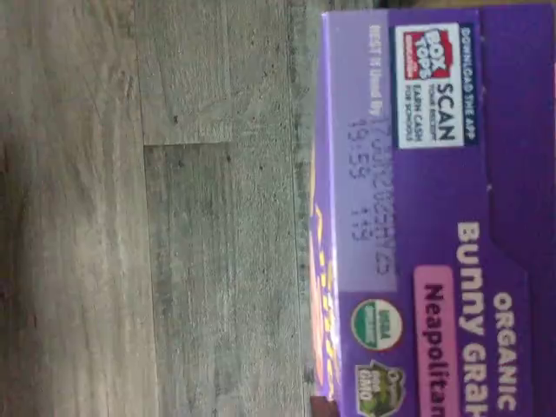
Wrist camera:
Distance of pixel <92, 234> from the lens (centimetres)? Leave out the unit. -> 50.2
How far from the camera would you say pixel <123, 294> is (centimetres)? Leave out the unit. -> 50.6
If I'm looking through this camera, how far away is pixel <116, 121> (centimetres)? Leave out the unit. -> 49.9
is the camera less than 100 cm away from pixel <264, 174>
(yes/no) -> yes
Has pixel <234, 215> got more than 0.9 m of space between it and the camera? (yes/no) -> no
